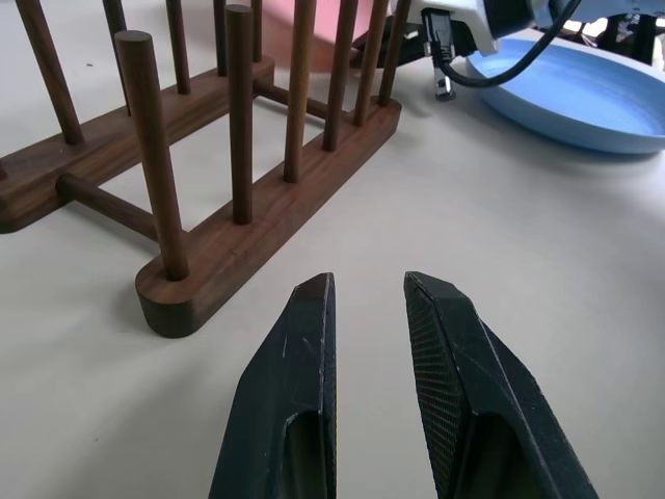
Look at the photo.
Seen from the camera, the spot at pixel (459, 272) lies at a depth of 8in.
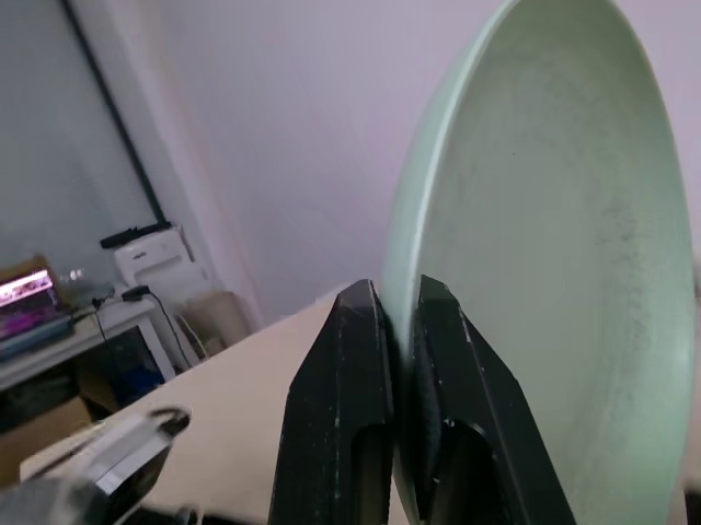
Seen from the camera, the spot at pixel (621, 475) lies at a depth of 6in.
